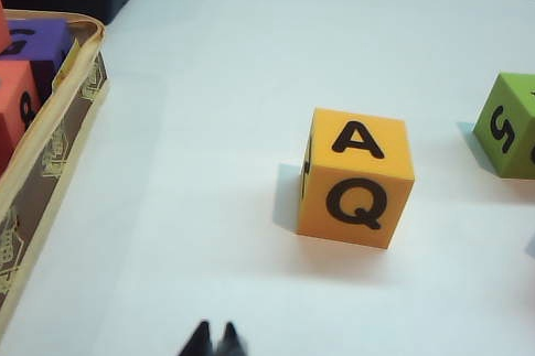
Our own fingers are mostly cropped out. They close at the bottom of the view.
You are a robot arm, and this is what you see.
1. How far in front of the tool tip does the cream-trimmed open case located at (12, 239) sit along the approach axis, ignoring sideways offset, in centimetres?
10.9
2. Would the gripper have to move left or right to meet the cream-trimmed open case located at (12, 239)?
left
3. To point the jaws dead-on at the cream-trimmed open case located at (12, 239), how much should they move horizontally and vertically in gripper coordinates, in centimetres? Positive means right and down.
(-10.3, 6.7)
